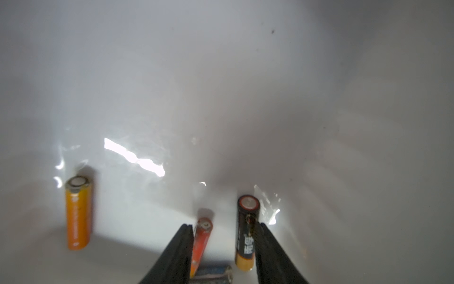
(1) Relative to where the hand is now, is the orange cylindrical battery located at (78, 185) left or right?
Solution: left
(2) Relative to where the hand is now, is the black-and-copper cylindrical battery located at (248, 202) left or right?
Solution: right
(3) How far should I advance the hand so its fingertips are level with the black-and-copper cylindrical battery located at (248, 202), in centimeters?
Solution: 1 centimeter
